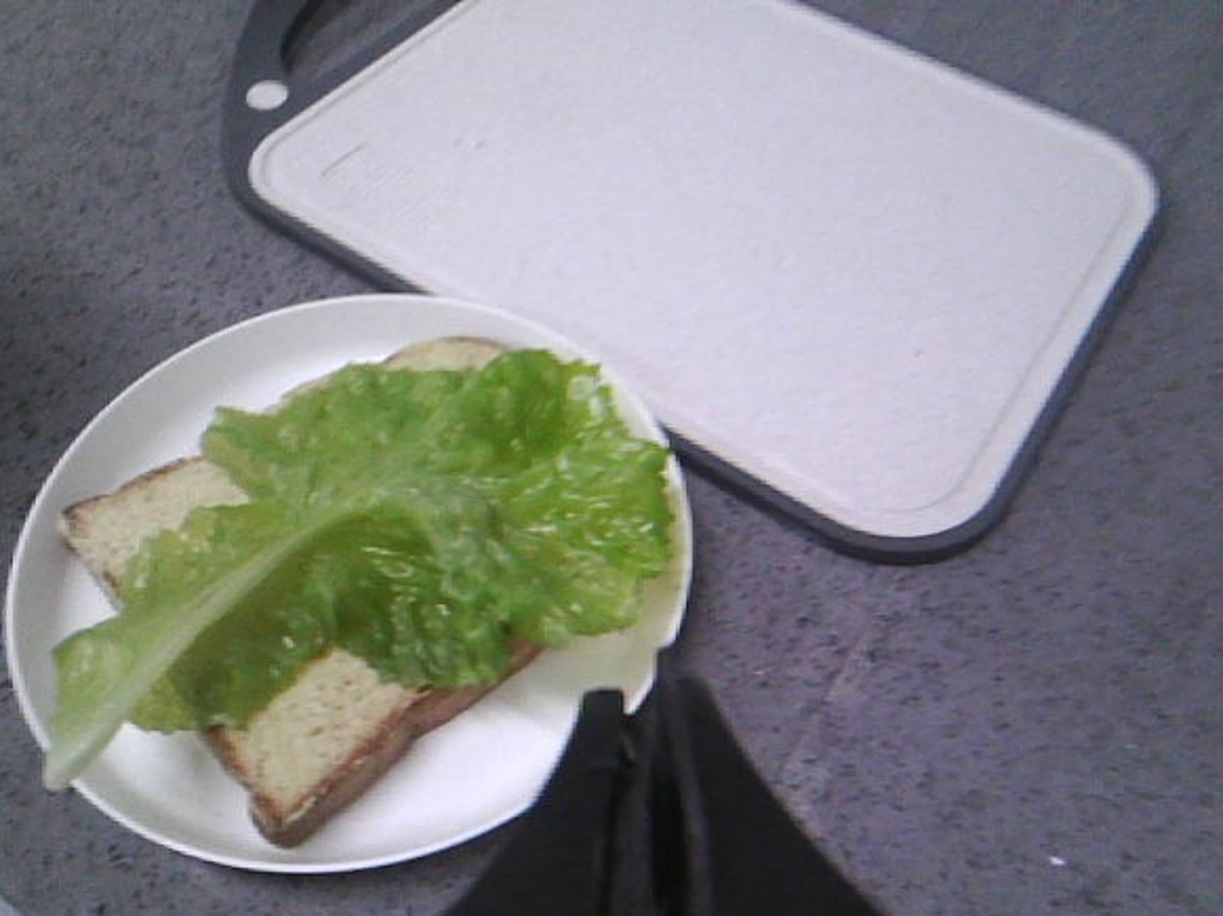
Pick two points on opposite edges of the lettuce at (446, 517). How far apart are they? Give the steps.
Real span ~ 14.0 cm
Opposite edges: (122, 595), (663, 466)
Span in the image = sqrt((663 - 122)**2 + (595 - 466)**2) = 556 px
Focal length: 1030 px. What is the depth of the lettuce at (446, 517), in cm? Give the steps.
Distance from the camera = focal length * real span / span in the image = 1030 * 14.0 / 556 = 25.9 cm
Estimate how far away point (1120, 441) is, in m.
0.36
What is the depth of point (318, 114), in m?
0.42
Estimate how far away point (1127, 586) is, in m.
0.33
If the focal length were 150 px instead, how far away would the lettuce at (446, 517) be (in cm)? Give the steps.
Distance from the camera = focal length * real span / span in the image = 150 * 14.0 / 556 = 3.8 cm
